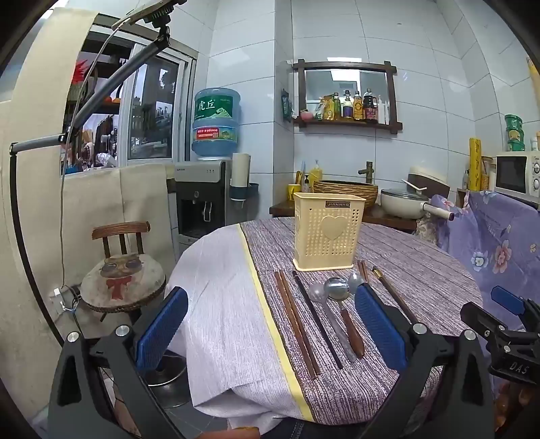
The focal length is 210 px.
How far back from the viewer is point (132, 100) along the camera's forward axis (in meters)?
0.73

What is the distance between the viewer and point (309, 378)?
6.96 inches

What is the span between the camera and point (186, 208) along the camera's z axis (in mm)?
1083

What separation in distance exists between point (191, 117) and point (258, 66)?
51.9 cm

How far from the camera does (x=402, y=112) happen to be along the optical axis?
1.07 meters

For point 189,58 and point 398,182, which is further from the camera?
point 398,182

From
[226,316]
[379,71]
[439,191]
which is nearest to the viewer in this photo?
[226,316]

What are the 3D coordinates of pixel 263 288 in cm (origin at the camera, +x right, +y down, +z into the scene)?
(-1.3, 10.9, 35.8)

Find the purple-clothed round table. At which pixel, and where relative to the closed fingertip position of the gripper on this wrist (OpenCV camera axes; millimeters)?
(387, 250), offset (338, 32, 398)

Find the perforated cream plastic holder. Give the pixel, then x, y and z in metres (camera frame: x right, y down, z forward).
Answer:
(328,231), at (0.114, 0.010, 0.399)

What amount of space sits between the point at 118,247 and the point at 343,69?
1.76 metres

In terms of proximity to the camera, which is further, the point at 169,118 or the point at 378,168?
the point at 378,168

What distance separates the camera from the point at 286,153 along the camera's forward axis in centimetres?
129.6

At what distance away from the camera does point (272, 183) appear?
1148 millimetres

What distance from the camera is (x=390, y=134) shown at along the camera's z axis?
115.6 centimetres

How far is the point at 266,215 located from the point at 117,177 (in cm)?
83.6

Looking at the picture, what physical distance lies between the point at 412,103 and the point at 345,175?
30.88 inches

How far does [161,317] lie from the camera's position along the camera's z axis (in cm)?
7.6

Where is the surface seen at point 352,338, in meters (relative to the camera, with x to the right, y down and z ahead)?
(0.108, 0.147, 0.229)
